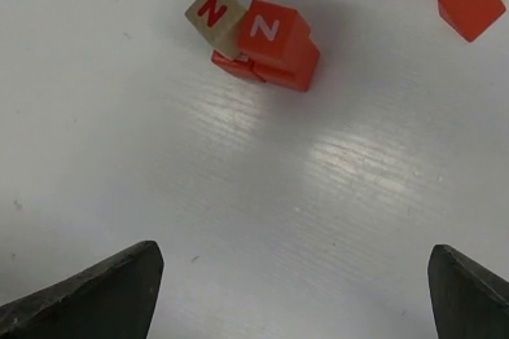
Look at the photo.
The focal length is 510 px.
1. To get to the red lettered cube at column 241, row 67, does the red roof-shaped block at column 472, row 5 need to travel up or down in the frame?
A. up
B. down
B
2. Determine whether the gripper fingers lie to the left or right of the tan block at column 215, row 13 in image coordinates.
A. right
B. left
A
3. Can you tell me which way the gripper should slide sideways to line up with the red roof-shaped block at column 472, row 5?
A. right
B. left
A
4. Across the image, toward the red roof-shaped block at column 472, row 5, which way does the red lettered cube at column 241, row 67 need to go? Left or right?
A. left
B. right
B
